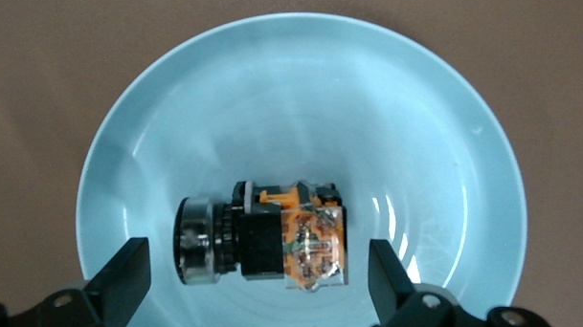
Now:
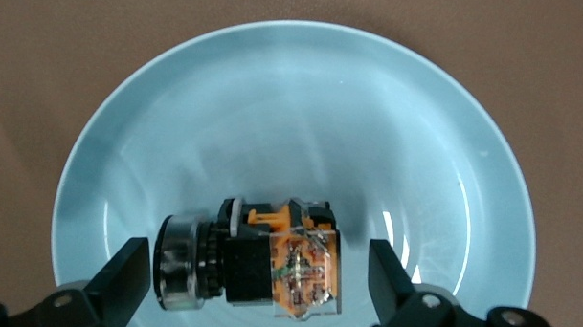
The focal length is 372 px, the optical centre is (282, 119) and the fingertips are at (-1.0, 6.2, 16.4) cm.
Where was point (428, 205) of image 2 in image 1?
[427, 185]
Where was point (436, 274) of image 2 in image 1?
[435, 251]
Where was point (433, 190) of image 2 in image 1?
[431, 171]
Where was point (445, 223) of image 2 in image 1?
[444, 202]
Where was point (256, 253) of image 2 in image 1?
[268, 229]
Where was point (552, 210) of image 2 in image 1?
[544, 189]
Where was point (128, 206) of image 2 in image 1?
[145, 193]
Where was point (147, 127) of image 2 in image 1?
[162, 117]
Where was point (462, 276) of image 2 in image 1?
[460, 253]
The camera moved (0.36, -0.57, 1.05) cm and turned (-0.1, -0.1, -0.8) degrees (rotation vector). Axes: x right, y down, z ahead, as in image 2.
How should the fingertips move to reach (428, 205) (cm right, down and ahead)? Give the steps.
In image 1: (427, 185)
Lens distortion: small
Without the rotation = (427, 185) rotated by (0.1, 0.1, 0.8) degrees = (427, 186)
Shift in y = 186 - 205 = -19 px
Pixels from centre = 186 - 119 = 67 px
Depth = (focal length * move down - pixels from centre * move ahead) / shift = (372 * (-0.57) - 67 * 1.05) / (-19) = (-212.04 - 70.35) / (-19) = -282.39 / (-19) = 14.9 cm
Right of the camera = (x - centre x) * depth / focal length = (428 - 282) * 14.9 / 372 = 5.8 cm
Down from the camera = (y - centre y) * depth / focal length = (205 - 119) * 14.9 / 372 = 3.4 cm
From the fingertips = (right, down, depth) - fingertips = (5.8, 3.4, 14.9) - (-1.0, 6.2, 16.4) = (6.8, -2.8, -1.5) cm
Between the fingers? no
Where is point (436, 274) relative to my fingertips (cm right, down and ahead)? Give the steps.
In image 1: (435, 251)
Lens distortion: small
Without the rotation = (435, 251) rotated by (0.1, 0.1, 0.8) degrees = (434, 252)
Shift in y = 252 - 274 = -22 px
Pixels from centre = 252 - 119 = 133 px
Depth = (focal length * move down - pixels from centre * move ahead) / shift = (372 * (-0.57) - 133 * 1.05) / (-22) = (-212.04 - 139.65) / (-22) = -351.69 / (-22) = 16.0 cm
Right of the camera = (x - centre x) * depth / focal length = (436 - 282) * 16.0 / 372 = 6.6 cm
Down from the camera = (y - centre y) * depth / focal length = (274 - 119) * 16.0 / 372 = 6.7 cm
From the fingertips = (right, down, depth) - fingertips = (6.6, 6.7, 16.0) - (-1.0, 6.2, 16.4) = (7.6, 0.5, -0.4) cm
Between the fingers? no
